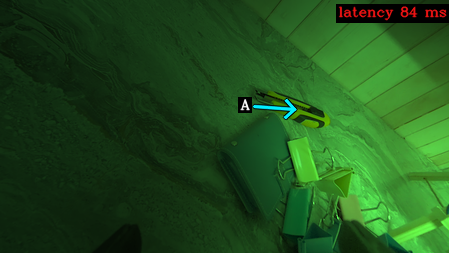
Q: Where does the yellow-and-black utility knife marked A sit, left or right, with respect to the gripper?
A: Right.
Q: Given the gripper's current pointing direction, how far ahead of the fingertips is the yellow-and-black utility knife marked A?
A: 21.9 cm.
